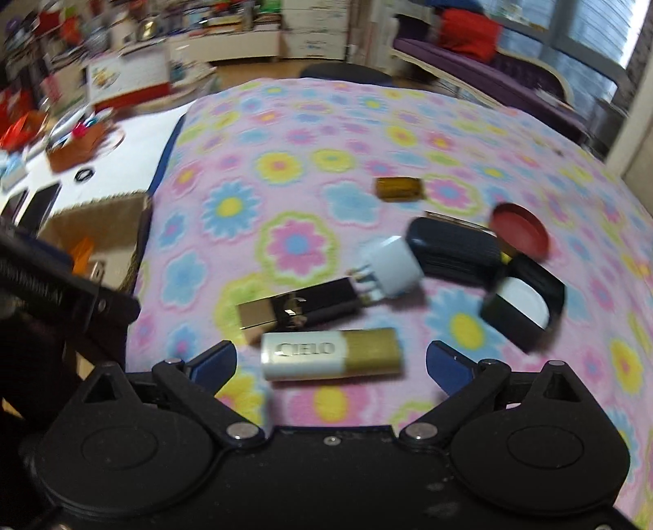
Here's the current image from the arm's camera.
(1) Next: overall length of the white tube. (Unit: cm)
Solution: 8.4 centimeters.
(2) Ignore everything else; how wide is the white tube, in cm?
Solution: 2.9 centimeters.
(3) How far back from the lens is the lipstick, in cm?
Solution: 19.3 centimeters.
